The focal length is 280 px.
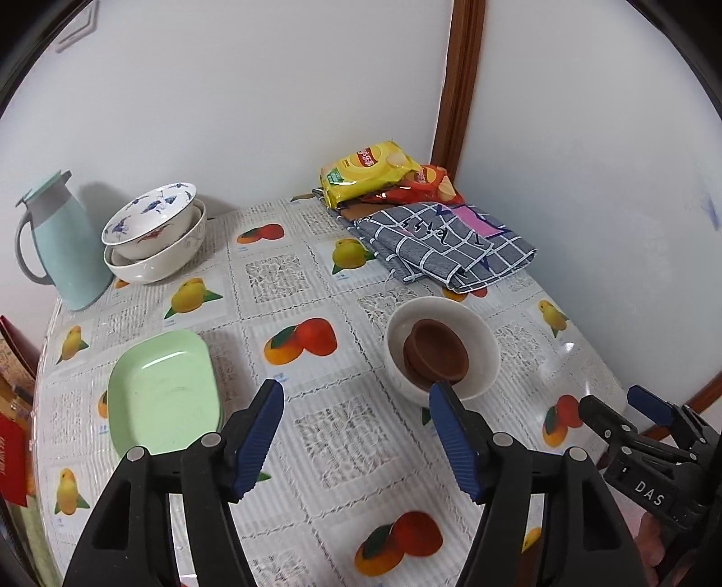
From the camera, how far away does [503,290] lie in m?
0.394

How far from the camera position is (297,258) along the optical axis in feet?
1.327

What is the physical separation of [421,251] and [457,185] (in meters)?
0.455

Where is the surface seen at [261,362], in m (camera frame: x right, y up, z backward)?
(-0.105, -0.053, -0.290)

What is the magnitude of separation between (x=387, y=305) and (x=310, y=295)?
100 millimetres

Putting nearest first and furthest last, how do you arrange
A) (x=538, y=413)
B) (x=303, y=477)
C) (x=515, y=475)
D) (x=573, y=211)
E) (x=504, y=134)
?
(x=515, y=475) < (x=303, y=477) < (x=538, y=413) < (x=573, y=211) < (x=504, y=134)

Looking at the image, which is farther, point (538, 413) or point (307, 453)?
point (538, 413)

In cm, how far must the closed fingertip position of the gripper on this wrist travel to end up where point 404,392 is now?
12.7

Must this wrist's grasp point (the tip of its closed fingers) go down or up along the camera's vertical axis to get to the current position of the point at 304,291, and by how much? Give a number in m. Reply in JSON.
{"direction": "up", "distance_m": 0.065}

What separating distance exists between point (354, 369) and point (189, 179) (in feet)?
1.502

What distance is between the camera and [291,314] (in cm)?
33.6

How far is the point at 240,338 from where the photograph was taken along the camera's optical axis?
306 millimetres

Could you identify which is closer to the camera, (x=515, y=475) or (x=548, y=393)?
(x=515, y=475)

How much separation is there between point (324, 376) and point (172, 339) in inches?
6.83

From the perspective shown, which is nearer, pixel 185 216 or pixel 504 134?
pixel 185 216

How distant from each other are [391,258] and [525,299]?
0.747 ft

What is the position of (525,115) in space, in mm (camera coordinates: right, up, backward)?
(353, 414, -384)

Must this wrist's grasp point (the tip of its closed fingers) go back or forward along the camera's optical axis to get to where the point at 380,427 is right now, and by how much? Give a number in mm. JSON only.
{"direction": "forward", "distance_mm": 126}

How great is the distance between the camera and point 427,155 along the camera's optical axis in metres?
0.635

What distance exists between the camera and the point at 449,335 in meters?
0.280

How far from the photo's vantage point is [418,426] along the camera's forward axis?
0.259 metres

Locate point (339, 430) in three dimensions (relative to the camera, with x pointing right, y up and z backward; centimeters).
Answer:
(-1.6, -11.2, -25.2)

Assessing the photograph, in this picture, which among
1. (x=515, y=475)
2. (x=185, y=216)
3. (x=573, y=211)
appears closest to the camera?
(x=515, y=475)

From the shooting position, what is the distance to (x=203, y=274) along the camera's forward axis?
364 millimetres

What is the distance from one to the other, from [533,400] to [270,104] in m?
0.629

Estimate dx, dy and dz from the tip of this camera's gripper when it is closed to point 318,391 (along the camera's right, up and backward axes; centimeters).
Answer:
(-3.9, -4.4, -14.5)

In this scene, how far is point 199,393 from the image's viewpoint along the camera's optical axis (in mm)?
241
